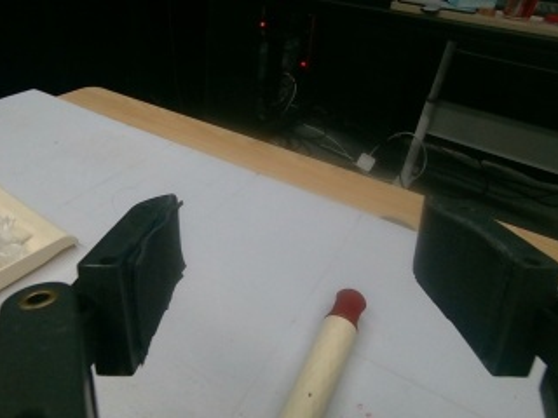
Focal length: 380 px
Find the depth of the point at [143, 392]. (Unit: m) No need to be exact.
0.22
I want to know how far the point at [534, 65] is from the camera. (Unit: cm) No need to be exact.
127
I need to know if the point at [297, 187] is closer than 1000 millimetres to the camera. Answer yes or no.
yes
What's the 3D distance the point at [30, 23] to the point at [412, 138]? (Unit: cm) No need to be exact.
144
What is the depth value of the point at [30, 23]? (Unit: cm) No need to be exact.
112
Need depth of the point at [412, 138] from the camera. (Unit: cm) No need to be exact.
163
